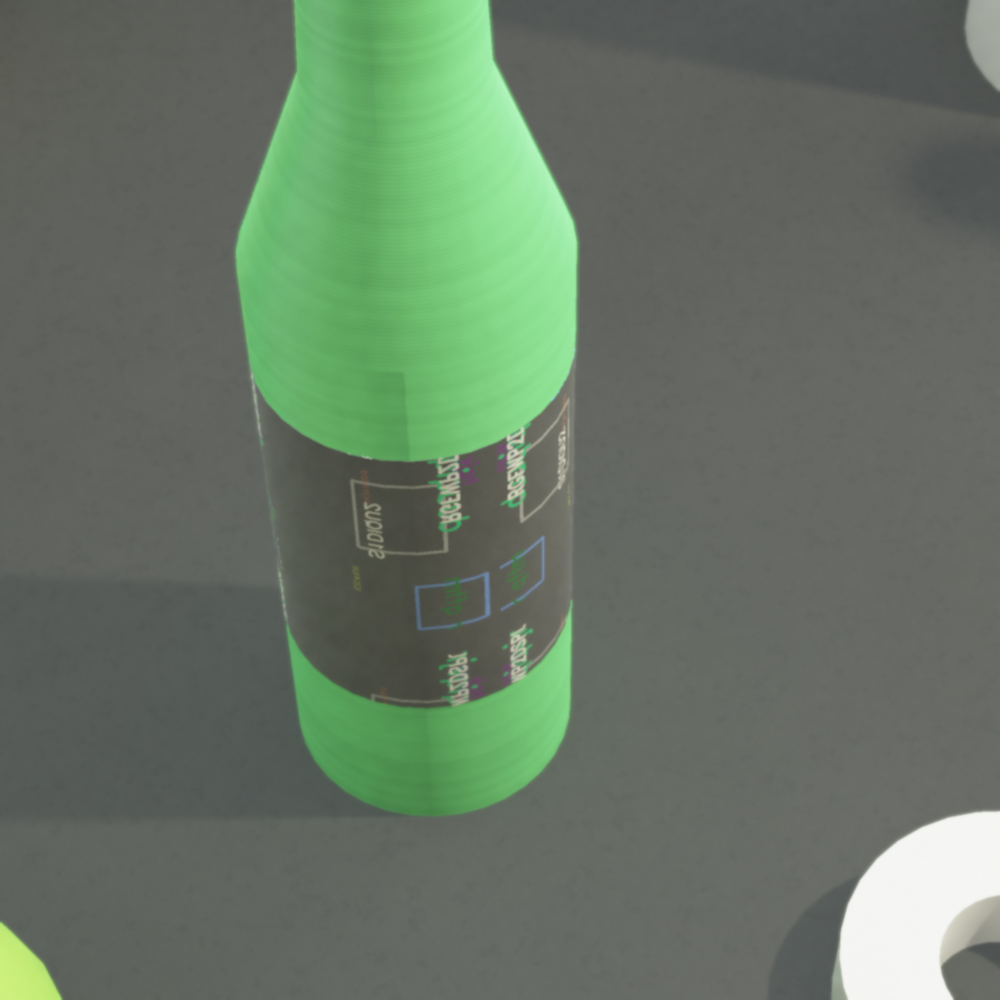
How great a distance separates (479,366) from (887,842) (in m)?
0.159

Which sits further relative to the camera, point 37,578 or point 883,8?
point 883,8

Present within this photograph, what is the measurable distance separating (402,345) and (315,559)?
66mm

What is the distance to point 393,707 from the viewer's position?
46.6 cm

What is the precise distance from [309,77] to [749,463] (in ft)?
0.713

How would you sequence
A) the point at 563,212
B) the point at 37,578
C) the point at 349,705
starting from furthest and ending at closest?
1. the point at 37,578
2. the point at 349,705
3. the point at 563,212

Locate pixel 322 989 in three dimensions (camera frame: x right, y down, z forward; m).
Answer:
(-0.036, 0.099, 0.469)

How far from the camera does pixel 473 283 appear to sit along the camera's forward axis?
1.263 feet

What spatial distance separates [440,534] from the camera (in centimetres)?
42.4

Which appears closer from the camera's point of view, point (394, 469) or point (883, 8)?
point (394, 469)

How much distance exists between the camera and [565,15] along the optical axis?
670 mm

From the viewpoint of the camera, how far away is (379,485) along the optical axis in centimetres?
41.3

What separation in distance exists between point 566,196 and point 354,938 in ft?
0.749

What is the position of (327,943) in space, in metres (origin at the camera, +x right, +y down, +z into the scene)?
(-0.035, 0.091, 0.476)

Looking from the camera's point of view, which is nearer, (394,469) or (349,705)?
(394,469)

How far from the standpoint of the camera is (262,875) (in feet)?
1.596

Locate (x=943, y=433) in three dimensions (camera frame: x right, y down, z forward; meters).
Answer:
(0.108, -0.016, 0.564)

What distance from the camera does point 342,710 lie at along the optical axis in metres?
0.475

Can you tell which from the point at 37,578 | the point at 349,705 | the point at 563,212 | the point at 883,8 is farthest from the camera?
the point at 883,8

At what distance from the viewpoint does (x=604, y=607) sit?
1.742ft

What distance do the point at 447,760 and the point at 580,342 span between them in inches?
5.68

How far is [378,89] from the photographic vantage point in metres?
0.362
